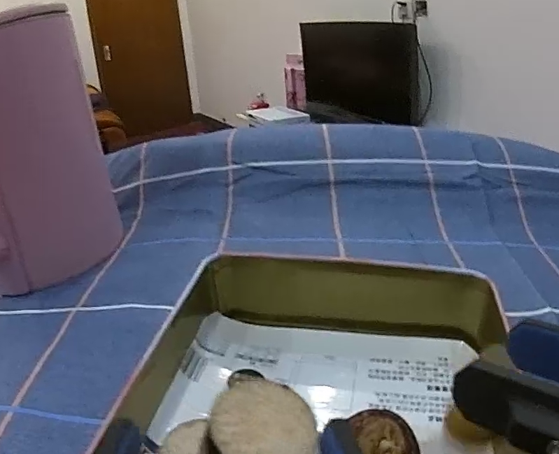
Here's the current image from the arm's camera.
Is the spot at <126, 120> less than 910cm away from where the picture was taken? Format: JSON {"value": true}
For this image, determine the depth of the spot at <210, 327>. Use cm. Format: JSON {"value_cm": 22.6}
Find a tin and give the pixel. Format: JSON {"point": [350, 280]}
